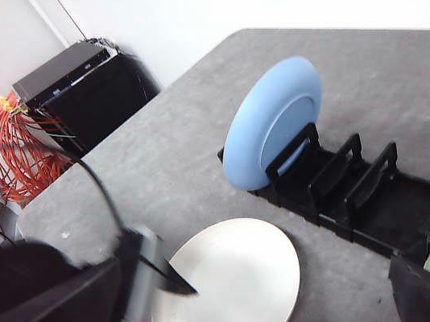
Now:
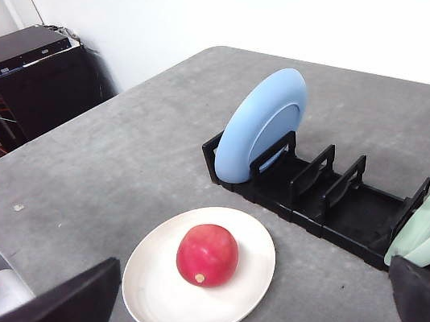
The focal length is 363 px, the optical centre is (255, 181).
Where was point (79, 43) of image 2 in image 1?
[117, 52]
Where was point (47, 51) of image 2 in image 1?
[89, 65]
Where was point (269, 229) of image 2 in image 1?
[296, 236]
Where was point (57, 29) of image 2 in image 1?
[97, 41]
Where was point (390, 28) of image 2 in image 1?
out of view
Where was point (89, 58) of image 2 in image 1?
[129, 63]
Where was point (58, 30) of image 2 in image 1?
[98, 41]
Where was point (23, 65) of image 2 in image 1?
[71, 84]
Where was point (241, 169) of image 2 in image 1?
[255, 176]
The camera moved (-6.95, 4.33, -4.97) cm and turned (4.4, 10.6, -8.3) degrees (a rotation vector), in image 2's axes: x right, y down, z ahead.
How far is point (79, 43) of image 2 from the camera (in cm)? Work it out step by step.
Match in image 1: (117, 52)
Lens distortion: small
Without the rotation = (117, 52) rotated by (-4.4, -10.6, 8.3) degrees = (59, 48)
Parallax in x = 59 − 79 = -20 px
Pixels from centre = 59 − 255 = -196 px
Depth = (focal length × move right − pixels from centre × move ahead) / parallax = (363 × (-6.95) − (-196) × (-4.97)) / (-20) = (-2522.85 − 974.12) / (-20) = -3496.97 / (-20) = 174.8 cm
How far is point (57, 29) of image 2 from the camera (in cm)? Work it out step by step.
Match in image 1: (97, 41)
Lens distortion: small
Without the rotation = (97, 41) rotated by (-4.4, -10.6, 8.3) degrees = (38, 33)
Parallax in x = 38 − 57 = -19 px
Pixels from centre = 38 − 255 = -217 px
Depth = (focal length × move right − pixels from centre × move ahead) / parallax = (363 × (-6.95) − (-217) × (-4.97)) / (-19) = (-2522.85 − 1078.49) / (-19) = -3601.34 / (-19) = 189.5 cm
